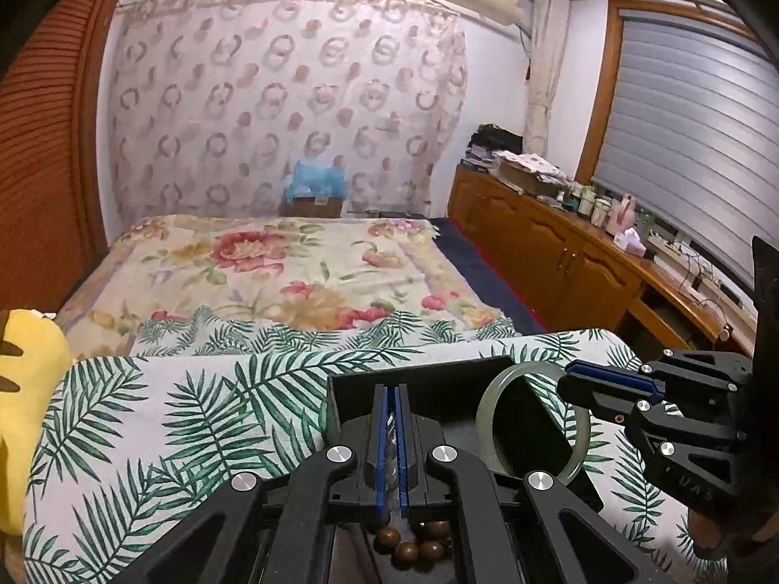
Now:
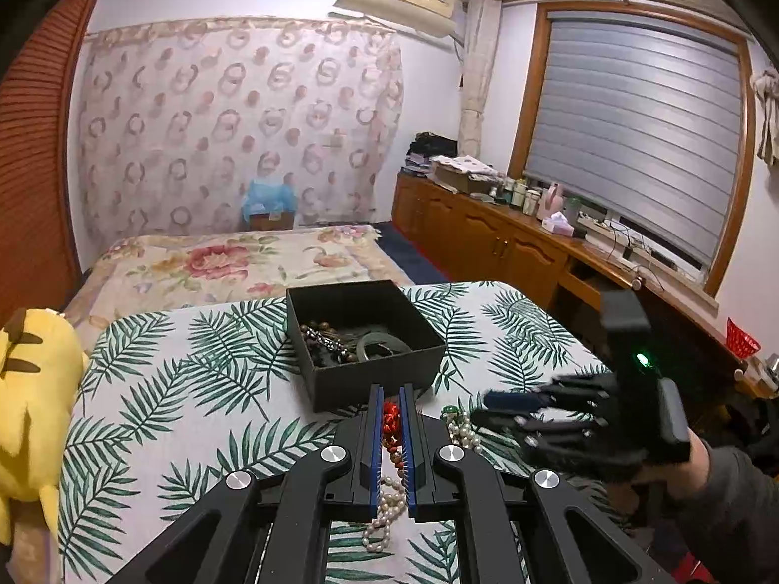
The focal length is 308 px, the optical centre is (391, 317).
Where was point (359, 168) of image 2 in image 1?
[416, 155]
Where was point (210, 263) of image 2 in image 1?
[241, 252]
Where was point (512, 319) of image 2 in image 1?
hidden
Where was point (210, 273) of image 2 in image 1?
[240, 264]
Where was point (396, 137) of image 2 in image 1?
[457, 126]
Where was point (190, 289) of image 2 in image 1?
[213, 282]
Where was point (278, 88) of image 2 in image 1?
[330, 64]
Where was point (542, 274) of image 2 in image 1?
[610, 296]
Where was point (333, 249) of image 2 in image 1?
[386, 246]
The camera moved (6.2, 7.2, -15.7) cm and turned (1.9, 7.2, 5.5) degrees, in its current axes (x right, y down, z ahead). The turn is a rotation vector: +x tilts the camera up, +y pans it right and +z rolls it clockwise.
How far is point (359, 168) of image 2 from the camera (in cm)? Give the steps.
Match in image 1: (416, 155)
Lens distortion: too large to triangulate
Depth by eye ≈ 202.7 cm
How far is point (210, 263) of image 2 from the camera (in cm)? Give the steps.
Match in image 1: (241, 252)
Lens distortion: too large to triangulate
Depth by eye ≈ 101.1 cm
